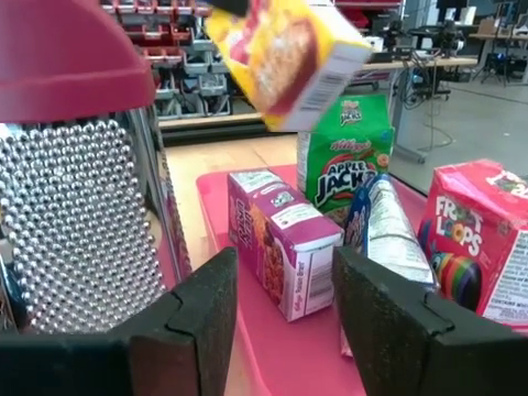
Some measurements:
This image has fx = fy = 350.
Q: If someone looks at a mirrored copy of this photo, which side, right or left, should they search for the blue pack?
A: left
Q: Suppose a hand presses on the camera-view left side of the blue pack and shoves it sideways; will the blue pack go toward the gripper or away from the gripper?
A: away from the gripper
Q: The red box at (x=496, y=248) sits toward which compass direction, west or east, if this photo was taken with the camera level and looking north?
A: east
